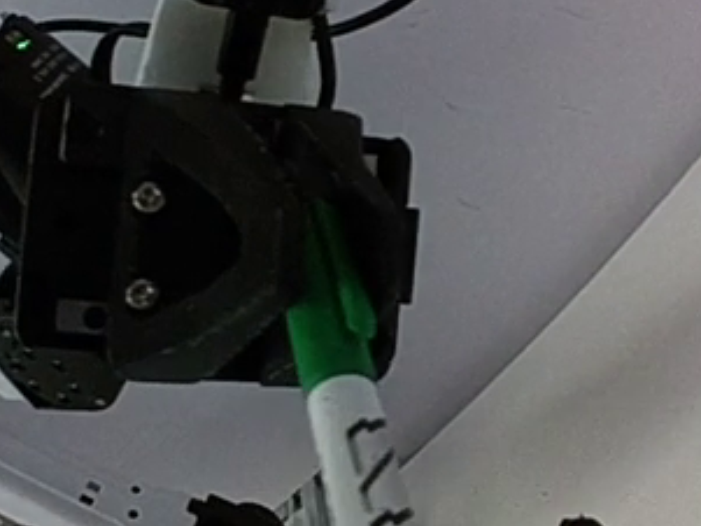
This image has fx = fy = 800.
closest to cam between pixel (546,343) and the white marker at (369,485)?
The white marker at (369,485).
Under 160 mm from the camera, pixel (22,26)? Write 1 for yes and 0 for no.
0
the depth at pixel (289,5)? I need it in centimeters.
Approx. 19.6 cm.
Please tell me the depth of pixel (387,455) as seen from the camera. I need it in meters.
Approx. 0.102 m.
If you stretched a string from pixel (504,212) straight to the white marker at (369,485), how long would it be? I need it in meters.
Approx. 0.561 m.
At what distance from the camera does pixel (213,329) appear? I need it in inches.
Approx. 5.7 in.
